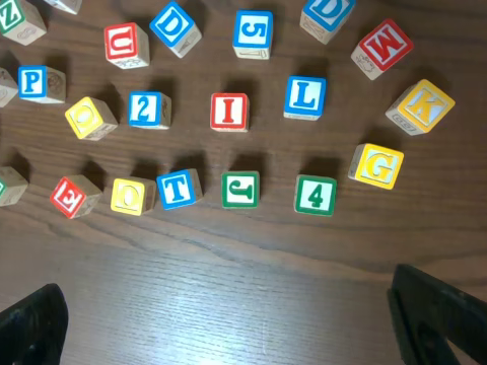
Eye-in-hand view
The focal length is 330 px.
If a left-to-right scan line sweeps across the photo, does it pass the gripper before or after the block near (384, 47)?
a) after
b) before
b) before
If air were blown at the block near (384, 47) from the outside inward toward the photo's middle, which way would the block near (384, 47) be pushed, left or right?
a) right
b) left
b) left
